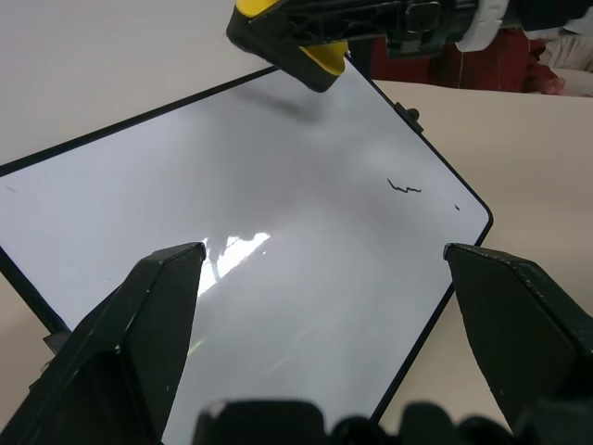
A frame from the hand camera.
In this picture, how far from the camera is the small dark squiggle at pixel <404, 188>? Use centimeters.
I'd estimate 27.5 centimeters.

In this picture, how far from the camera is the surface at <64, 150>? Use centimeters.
I'd estimate 17.1 centimeters.

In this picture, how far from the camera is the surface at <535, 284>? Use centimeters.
I'd estimate 7.1 centimeters.

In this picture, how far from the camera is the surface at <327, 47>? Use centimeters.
I'd estimate 20.1 centimeters.

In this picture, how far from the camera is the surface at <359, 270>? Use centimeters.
I'd estimate 22.1 centimeters.

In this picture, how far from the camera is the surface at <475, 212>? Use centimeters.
I'd estimate 29.9 centimeters.

